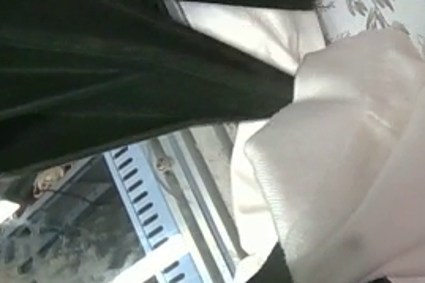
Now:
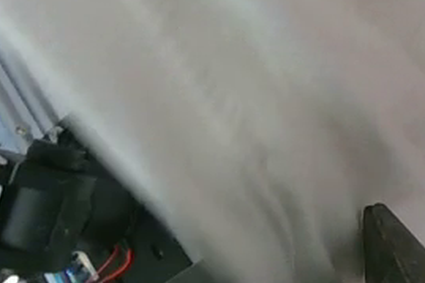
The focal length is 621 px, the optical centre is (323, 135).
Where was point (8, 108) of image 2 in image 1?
out of view
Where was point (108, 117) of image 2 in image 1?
moved
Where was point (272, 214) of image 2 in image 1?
moved
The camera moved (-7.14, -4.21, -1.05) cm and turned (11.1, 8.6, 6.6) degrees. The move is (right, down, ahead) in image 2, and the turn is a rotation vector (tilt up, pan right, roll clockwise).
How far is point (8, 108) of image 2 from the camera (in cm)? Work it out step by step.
Match in image 1: out of view, so can't triangulate
Depth ≈ 57.8 cm
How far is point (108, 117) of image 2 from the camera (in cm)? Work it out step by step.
Match in image 1: it moved, so can't triangulate
Depth ≈ 9.1 cm
